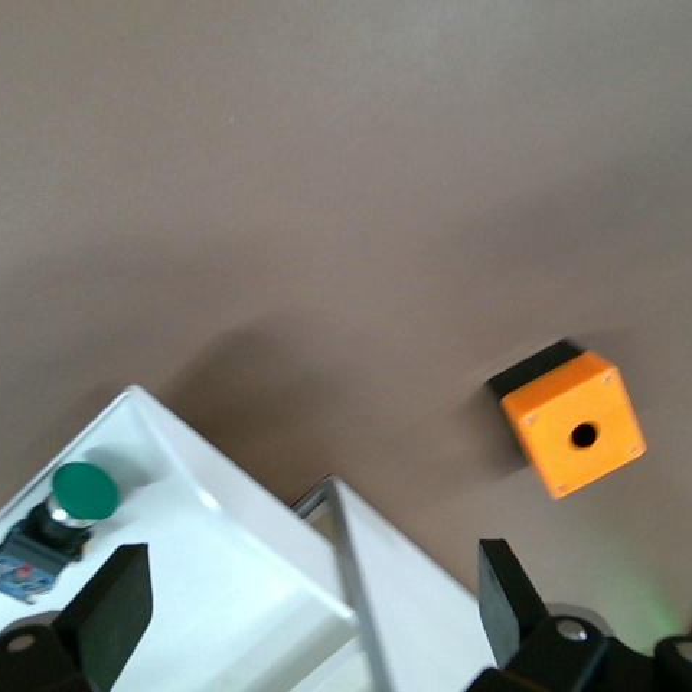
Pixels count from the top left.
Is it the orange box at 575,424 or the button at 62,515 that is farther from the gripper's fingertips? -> the orange box
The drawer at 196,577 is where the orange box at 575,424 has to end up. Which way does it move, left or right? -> left
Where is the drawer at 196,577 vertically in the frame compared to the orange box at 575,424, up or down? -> down
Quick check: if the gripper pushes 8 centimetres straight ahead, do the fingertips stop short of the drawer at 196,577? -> yes
